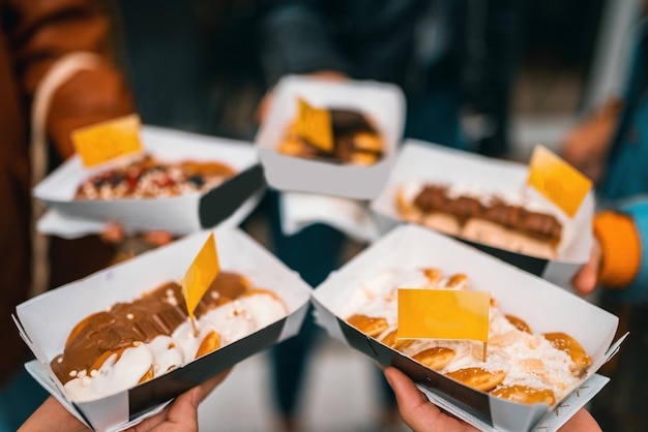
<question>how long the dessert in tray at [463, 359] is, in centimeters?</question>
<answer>15.4 cm.</answer>
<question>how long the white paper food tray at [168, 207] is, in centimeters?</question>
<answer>18.0 cm.</answer>
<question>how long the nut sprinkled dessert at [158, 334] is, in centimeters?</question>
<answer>15.1 cm.</answer>
